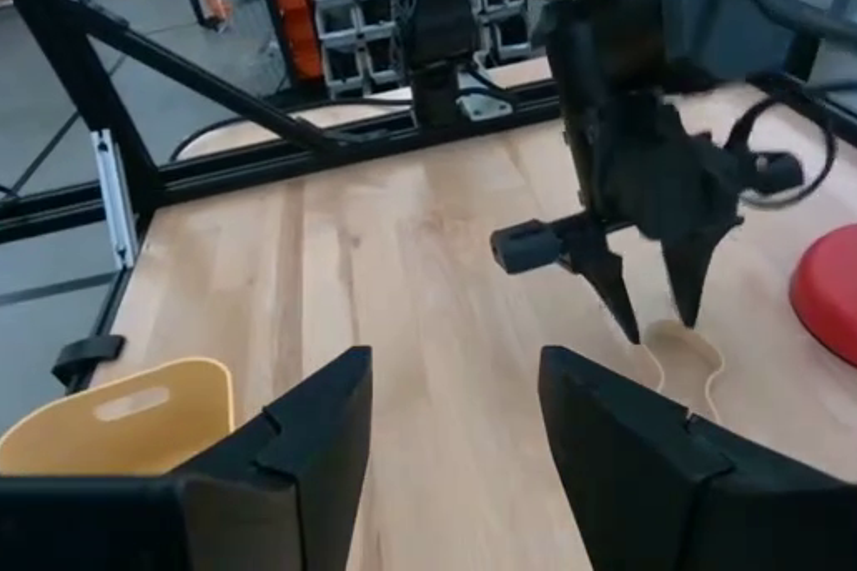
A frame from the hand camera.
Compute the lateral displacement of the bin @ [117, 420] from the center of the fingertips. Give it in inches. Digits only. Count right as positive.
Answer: -7.6
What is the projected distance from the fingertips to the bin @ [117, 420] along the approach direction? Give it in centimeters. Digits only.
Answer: 18.9
